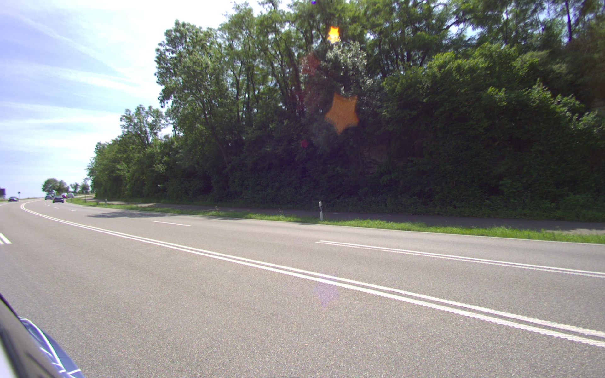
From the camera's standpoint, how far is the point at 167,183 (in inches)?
1877

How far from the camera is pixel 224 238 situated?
10357 mm

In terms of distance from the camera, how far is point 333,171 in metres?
24.4

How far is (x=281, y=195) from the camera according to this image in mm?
27190

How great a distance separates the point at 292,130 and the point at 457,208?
14354mm

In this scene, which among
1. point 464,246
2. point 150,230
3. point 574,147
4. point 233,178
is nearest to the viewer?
point 464,246

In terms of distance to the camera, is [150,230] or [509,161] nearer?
[150,230]

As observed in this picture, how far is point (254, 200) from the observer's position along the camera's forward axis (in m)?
30.2

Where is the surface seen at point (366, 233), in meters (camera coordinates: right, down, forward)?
(2.45, 1.57, 11.19)

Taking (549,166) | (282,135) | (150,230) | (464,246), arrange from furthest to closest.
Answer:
1. (282,135)
2. (549,166)
3. (150,230)
4. (464,246)

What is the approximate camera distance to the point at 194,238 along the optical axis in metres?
10.6

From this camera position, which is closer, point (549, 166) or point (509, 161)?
point (549, 166)

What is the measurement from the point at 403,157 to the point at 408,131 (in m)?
2.95

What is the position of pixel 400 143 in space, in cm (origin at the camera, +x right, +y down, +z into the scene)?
(780, -332, 2396)

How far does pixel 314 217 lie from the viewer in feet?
61.7

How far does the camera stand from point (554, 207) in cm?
1488

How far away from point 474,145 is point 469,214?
371 cm

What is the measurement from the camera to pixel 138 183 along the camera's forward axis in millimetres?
55117

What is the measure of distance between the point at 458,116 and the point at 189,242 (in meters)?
14.7

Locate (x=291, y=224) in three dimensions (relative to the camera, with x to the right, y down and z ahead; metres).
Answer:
(-0.30, 1.69, 15.05)

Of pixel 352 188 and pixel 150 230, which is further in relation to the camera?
pixel 352 188

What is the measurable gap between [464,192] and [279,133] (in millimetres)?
15059

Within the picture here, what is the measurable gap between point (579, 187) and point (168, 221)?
69.7 ft
